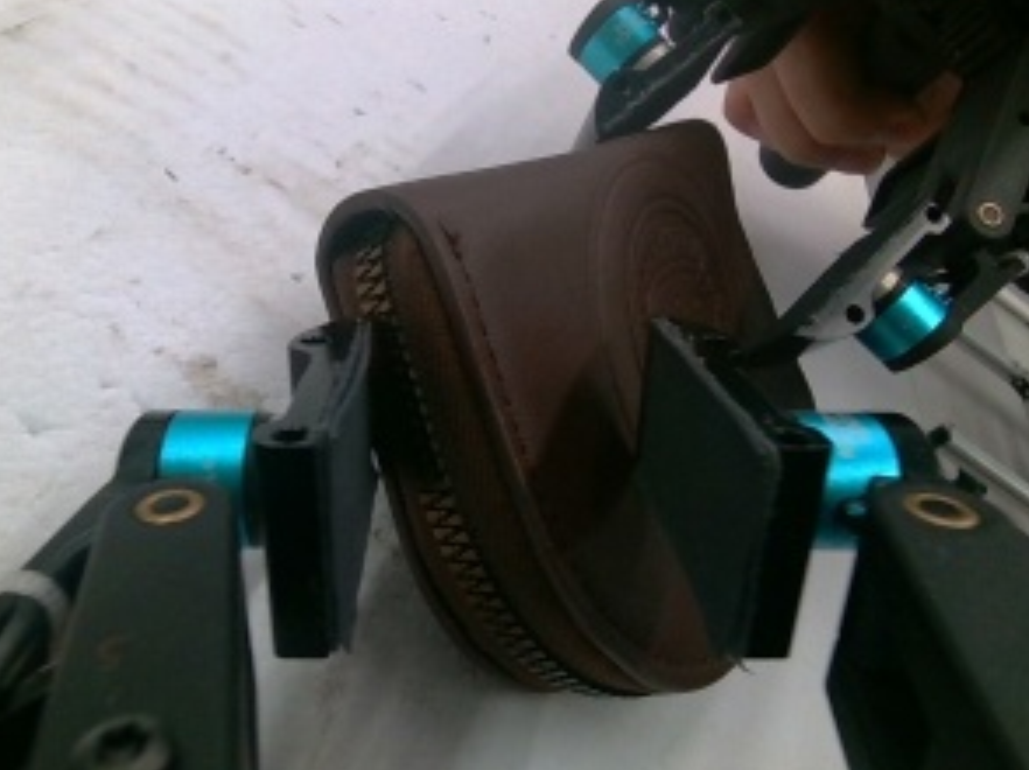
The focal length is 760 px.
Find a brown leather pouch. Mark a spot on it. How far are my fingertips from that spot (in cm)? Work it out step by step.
Where the fingertips would meet: pixel (506, 425), depth: about 11.4 cm
Brown leather pouch: pixel (509, 267), depth: about 10.4 cm
Ahead = object depth - fingertip depth = 10.4 - 11.4 = -1.0 cm
Right of the fingertips: about 0.0 cm
Down from the fingertips: about -2.2 cm
Distance = sqrt(ahead^2 + right^2 + down^2) = sqrt((-1.0)^2 + 0.0^2 + (-2.2)^2) = 2.4 cm
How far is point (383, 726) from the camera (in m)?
0.11
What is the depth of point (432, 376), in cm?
9.7
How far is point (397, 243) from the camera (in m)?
0.10
